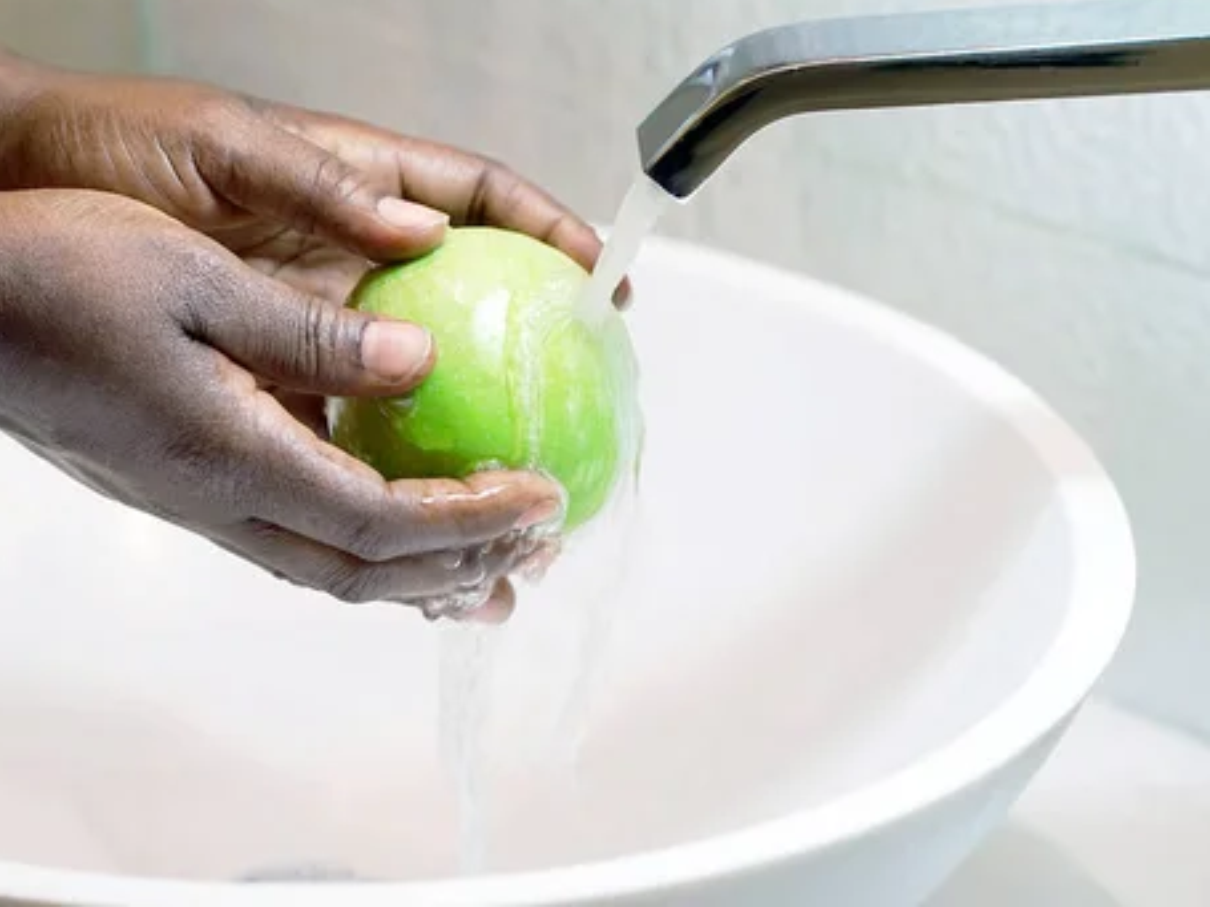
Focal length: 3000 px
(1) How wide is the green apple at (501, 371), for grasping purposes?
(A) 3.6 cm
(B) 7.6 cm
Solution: (B)
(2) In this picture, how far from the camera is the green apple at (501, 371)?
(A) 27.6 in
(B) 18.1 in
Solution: (A)
